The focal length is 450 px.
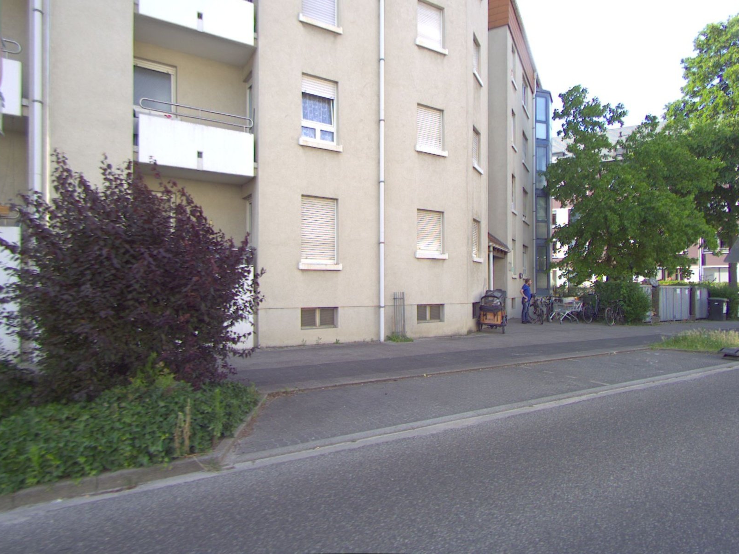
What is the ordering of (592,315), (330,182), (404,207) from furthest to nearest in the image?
(592,315)
(404,207)
(330,182)

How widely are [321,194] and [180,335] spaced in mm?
6875

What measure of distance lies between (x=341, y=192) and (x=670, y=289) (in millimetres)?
17618

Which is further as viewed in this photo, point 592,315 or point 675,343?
point 592,315

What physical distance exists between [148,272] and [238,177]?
679cm

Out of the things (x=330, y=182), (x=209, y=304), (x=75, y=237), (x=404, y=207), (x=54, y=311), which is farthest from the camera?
(x=404, y=207)

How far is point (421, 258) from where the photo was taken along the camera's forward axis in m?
12.4

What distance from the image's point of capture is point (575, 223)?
23.2m

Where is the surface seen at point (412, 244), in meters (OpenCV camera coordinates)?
(1.16, -0.84, 12.29)

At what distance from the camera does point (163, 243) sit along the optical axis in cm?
469

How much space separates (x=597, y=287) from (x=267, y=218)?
15473mm

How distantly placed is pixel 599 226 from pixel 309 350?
1740 cm

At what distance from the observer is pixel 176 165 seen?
9466 millimetres

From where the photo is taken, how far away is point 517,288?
17.7m

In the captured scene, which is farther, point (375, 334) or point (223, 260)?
point (375, 334)

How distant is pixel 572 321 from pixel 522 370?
10.5 meters

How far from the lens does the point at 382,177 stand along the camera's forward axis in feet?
38.8

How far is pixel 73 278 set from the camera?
13.7 ft

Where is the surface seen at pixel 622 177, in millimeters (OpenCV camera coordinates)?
(10942, -4151, 19926)

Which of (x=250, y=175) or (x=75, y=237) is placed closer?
(x=75, y=237)

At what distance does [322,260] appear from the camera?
10.7 metres

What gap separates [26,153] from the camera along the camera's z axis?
767 centimetres

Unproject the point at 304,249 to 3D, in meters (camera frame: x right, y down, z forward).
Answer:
(-1.53, -0.62, 10.69)
